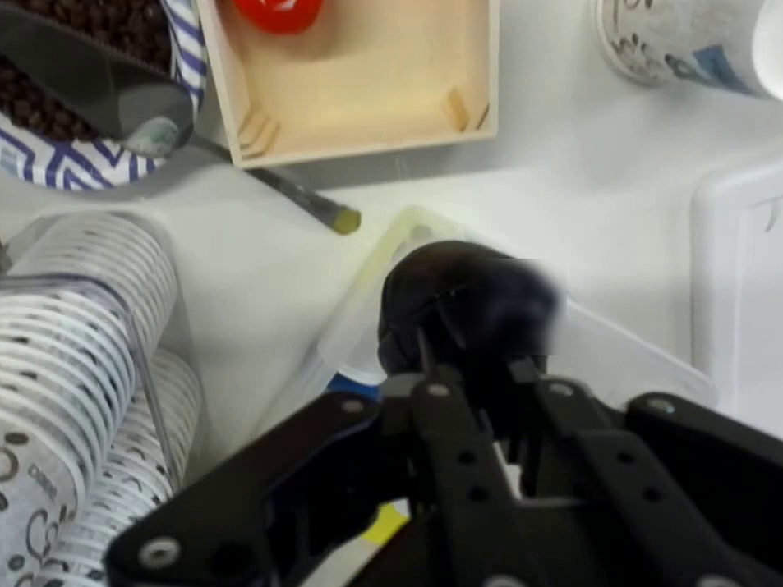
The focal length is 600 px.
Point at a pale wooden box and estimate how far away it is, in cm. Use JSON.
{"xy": [370, 84], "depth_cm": 33.7}
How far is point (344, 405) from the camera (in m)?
0.119
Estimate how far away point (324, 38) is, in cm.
32.4
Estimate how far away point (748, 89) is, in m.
0.238
